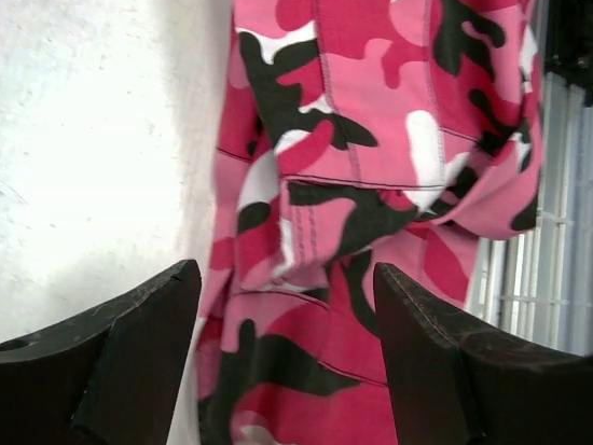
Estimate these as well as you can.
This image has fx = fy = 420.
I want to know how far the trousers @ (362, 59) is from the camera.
211 millimeters
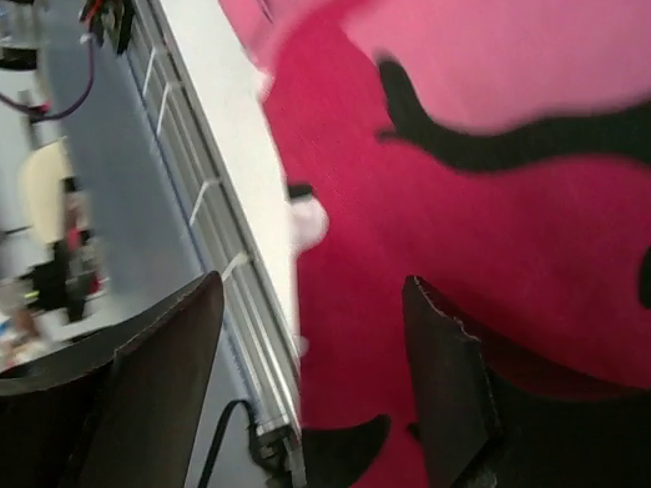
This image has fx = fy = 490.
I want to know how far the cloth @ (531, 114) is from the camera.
117 millimeters
